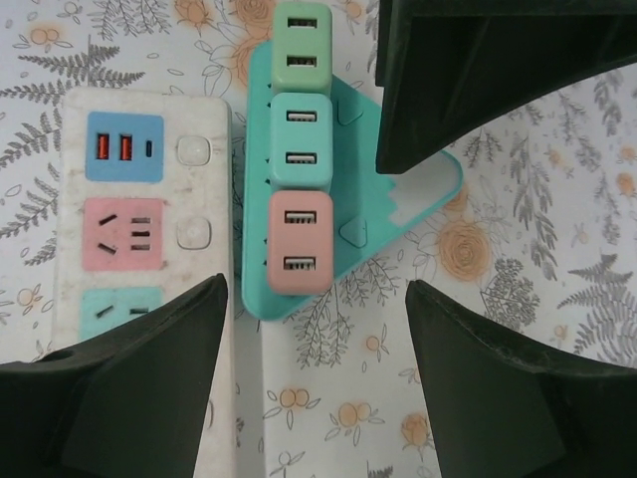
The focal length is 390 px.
straight-line distance the teal plug at pixel column 302, row 123 to the white power strip at pixel column 144, row 216: 8.7 cm
object width the teal plug at pixel column 302, row 123: 2.5 cm
the brownish-pink USB plug at pixel column 302, row 214 width, estimated: 2.6 cm
the teal plug at pixel column 302, row 123 length estimate: 4.1 cm
depth of the brownish-pink USB plug at pixel column 302, row 214: 15.5 cm
the brownish-pink USB plug at pixel column 302, row 214 max extent: 4.1 cm
